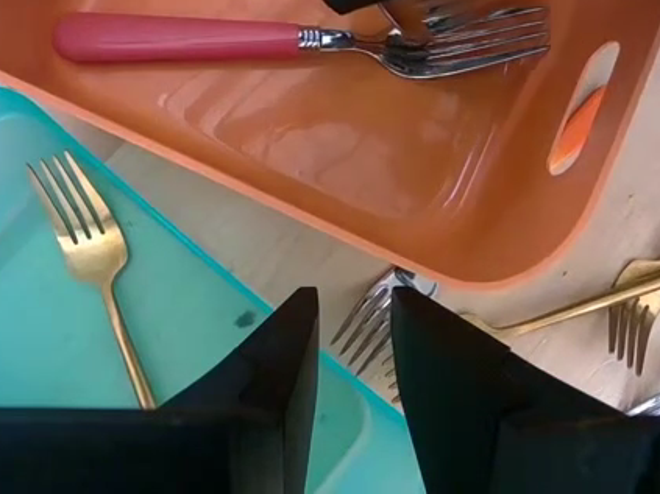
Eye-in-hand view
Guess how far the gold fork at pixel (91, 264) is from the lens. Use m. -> 0.200
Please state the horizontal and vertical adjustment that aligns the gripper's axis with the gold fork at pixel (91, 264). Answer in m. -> 0.096 to the left, 0.030 down
